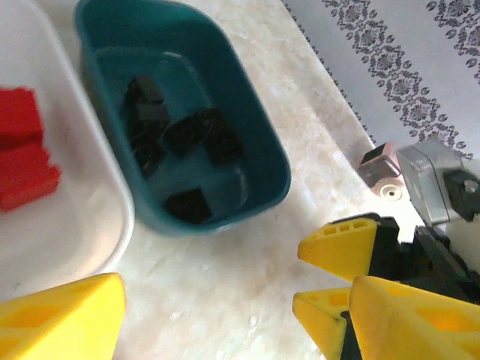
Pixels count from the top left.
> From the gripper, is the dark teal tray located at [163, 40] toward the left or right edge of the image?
left
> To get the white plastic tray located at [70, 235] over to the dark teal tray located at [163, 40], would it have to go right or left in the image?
right
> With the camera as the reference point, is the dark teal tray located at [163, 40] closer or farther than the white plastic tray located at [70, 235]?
farther
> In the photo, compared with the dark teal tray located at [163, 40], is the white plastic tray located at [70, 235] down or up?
down
